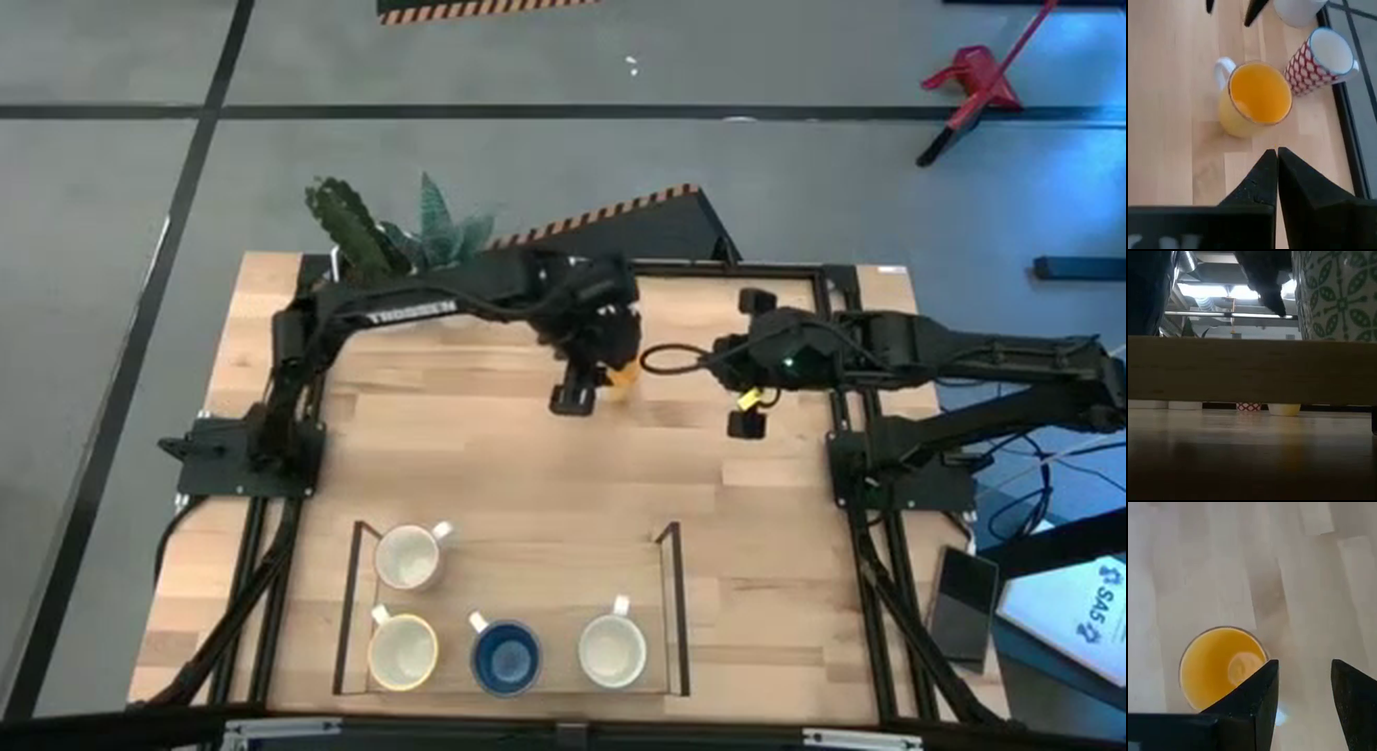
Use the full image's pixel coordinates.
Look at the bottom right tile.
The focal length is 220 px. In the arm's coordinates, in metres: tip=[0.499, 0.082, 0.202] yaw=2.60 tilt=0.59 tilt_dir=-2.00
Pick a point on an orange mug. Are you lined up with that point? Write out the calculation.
Orange mug: pixel (1223, 668)
Where the gripper would land: (1302, 677)
Offset right in the image ≈ -0.090 m
Offset up in the image ≈ 0.009 m
Image right, in the arm's axes = (cos(yaw), sin(yaw)) = (cos(2.60), sin(2.60)) = (-0.857, 0.516)
Image up, in the arm's axes = (-sin(yaw), cos(yaw)) = (-0.516, -0.857)
Move = offset right * image right + offset up * image up = -0.090 * (-0.857, 0.516) + 0.009 * (-0.516, -0.857) = (0.072, -0.054) m
New position = tip + move = (0.499, 0.082) + (0.072, -0.054) = (0.571, 0.028) m
Distance to move = sqrt(0.072^2 + (-0.054)^2) = 0.090 m
Lined up (within 0.02 m)? 0.090 >= 0.02, so no
